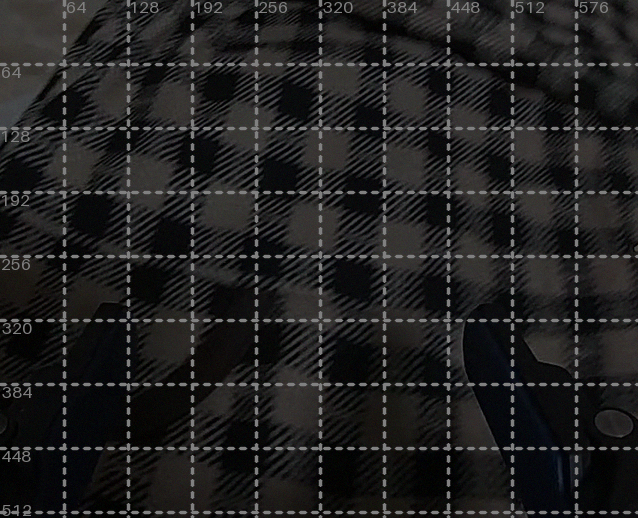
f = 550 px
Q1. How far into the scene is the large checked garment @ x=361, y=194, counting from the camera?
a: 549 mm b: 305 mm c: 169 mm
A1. c

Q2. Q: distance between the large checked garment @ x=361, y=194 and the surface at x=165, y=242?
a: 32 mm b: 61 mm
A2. b

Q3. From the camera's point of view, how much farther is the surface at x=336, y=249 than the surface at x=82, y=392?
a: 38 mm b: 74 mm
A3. b

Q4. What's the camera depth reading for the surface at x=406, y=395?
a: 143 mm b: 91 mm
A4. a

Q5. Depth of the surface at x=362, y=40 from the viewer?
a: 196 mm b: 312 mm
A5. a

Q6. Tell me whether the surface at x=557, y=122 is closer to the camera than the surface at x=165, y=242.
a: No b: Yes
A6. a

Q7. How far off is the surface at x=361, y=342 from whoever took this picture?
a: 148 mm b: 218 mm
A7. a

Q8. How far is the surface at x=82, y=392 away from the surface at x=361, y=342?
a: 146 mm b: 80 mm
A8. b

